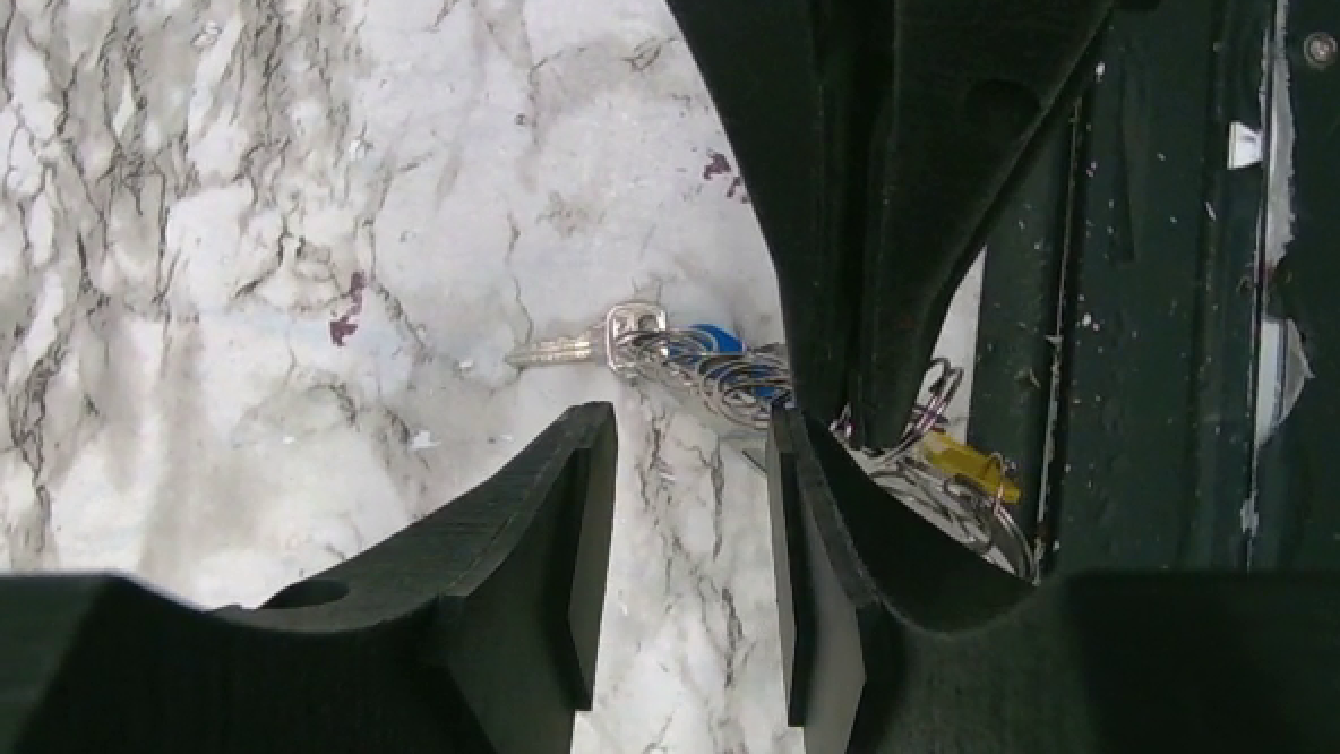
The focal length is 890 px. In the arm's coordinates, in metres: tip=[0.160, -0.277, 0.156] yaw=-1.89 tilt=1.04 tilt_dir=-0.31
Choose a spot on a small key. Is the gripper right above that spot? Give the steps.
Small key: at (600, 340)
Going straight down, the gripper lands at: (715, 448)
Error right in the picture ≈ -0.038 m
Error up in the picture ≈ 0.035 m
Picture right, in the arm's axes = (cos(yaw), sin(yaw)) = (cos(-1.89), sin(-1.89)) = (-0.314, -0.949)
Picture up, in the arm's axes = (-sin(yaw), cos(yaw)) = (0.949, -0.314)
Move = error right * picture right + error up * picture up = -0.038 * (-0.314, -0.949) + 0.035 * (0.949, -0.314) = (0.045, 0.025) m
Target = tip + move = (0.160, -0.277) + (0.045, 0.025) = (0.205, -0.252) m
Distance to move = sqrt(0.045^2 + 0.025^2) = 0.051 m
Lined up (within 0.02 m)? 0.051 >= 0.02, so no
